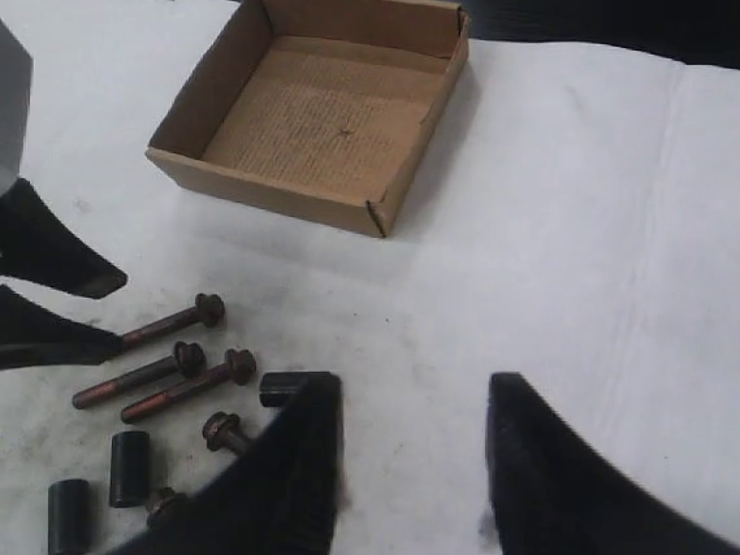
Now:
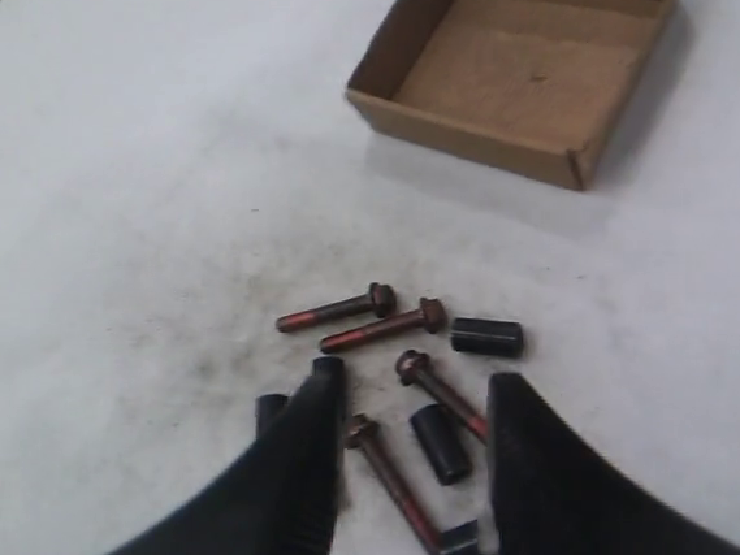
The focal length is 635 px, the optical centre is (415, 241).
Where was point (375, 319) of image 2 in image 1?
[180, 379]
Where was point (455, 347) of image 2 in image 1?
[265, 404]
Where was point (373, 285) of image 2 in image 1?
[179, 345]
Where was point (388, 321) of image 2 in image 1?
[194, 381]
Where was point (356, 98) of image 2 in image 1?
[160, 156]
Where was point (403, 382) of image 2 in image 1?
[211, 447]
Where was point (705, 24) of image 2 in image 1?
[489, 81]
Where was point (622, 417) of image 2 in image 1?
[426, 455]
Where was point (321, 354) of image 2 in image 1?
[123, 427]
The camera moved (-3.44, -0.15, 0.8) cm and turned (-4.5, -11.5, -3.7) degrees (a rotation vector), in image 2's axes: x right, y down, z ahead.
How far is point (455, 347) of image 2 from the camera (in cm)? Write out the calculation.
Match in image 1: (265, 404)
Lens distortion: small
Without the rotation = (265, 404) rotated by (4.5, 11.5, 3.7) degrees = (388, 342)
Shift in x = 388 - 455 = -67 px
Pixels from centre = 388 - 415 = -27 px
Depth = (focal length × move right - pixels from centre × move ahead) / shift = (635 × (-3.44) - (-27) × 0.8) / (-67) = (-2184.4 - (-21.6)) / (-67) = -2162.8 / (-67) = 32.3 cm
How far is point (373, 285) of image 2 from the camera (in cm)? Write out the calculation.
Match in image 1: (179, 345)
Lens distortion: small
Without the rotation = (179, 345) rotated by (4.5, 11.5, 3.7) degrees = (313, 280)
Shift in x = 313 - 373 = -60 px
Pixels from centre = 313 - 415 = -102 px
Depth = (focal length × move right - pixels from centre × move ahead) / shift = (635 × (-3.44) - (-102) × 0.8) / (-60) = (-2184.4 - (-81.6)) / (-60) = -2102.8 / (-60) = 35.0 cm
